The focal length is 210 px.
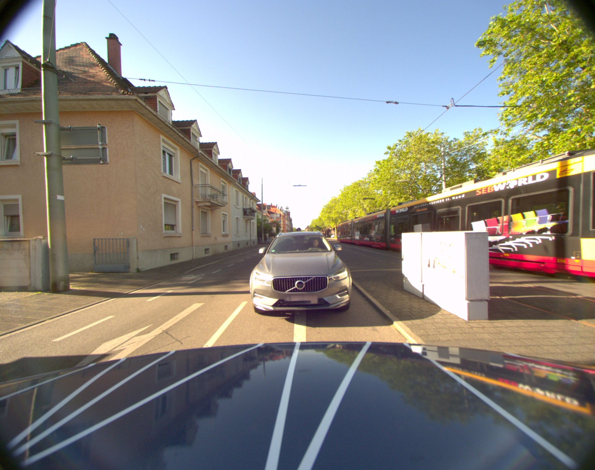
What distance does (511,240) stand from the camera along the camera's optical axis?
6.65 meters

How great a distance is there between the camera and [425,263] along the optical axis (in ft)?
13.8

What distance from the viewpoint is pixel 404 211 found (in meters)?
13.5

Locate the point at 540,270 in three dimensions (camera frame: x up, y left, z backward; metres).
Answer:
(-0.93, -6.85, -5.91)

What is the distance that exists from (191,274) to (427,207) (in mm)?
12343

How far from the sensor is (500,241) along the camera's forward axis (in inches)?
278

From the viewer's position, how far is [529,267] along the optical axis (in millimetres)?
6391

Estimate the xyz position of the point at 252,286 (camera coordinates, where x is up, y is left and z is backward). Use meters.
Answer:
(-0.88, 0.83, -3.75)

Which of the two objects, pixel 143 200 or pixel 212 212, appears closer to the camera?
pixel 143 200

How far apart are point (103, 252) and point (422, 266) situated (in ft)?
40.2

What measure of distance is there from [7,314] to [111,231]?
5.21m

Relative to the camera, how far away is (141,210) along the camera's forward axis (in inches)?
377

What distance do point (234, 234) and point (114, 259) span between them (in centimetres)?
1377

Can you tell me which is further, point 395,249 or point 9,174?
point 395,249

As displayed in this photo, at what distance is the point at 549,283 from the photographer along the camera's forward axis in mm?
5881

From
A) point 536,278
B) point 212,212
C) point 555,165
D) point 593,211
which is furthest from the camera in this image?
point 212,212

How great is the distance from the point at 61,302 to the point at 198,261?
8322 mm

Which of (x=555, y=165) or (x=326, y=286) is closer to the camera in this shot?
(x=326, y=286)

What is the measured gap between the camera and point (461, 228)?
39.4ft

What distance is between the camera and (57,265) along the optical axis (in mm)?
5837

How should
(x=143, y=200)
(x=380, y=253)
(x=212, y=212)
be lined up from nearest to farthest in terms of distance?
(x=143, y=200) < (x=380, y=253) < (x=212, y=212)

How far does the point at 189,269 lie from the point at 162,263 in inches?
61.6

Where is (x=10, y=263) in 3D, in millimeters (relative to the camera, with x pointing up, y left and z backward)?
(-718, 8005, -5809)
